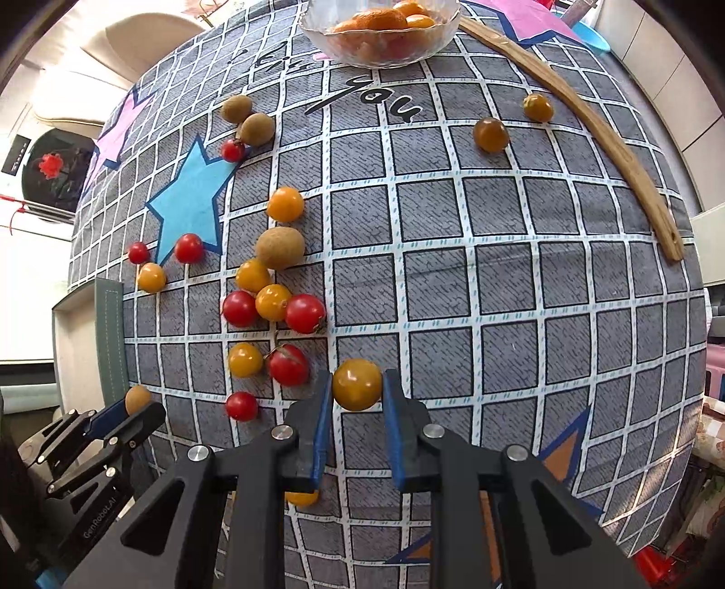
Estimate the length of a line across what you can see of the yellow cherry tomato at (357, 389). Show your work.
Actual span ≈ 2.3 cm
Edge pixels: (357, 358), (357, 411)
Apparent span = 411 - 358 = 53 px
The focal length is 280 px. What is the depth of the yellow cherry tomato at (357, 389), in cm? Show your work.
Depth = focal length * actual span / apparent span = 280 * 2.3 / 53 = 12.2 cm
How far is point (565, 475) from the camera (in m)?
0.116
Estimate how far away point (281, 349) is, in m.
0.144
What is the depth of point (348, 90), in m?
0.159
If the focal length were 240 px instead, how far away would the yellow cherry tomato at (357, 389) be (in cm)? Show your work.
Depth = focal length * actual span / apparent span = 240 * 2.3 / 53 = 10.4 cm
